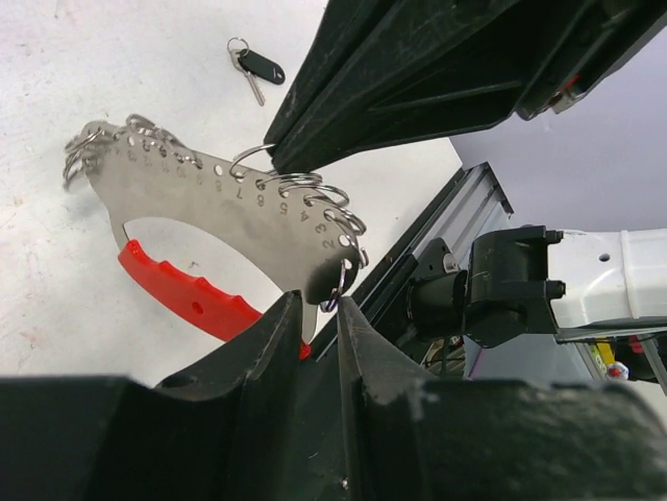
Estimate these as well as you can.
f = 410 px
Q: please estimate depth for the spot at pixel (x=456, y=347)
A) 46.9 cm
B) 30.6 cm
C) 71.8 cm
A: A)
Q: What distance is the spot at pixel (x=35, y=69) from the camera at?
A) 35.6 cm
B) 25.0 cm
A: B)
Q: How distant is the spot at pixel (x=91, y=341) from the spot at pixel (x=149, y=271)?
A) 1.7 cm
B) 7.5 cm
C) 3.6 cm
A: B)
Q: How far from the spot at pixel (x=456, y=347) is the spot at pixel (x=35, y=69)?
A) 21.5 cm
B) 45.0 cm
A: B)
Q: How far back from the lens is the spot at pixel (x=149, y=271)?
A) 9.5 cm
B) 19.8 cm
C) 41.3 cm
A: B)
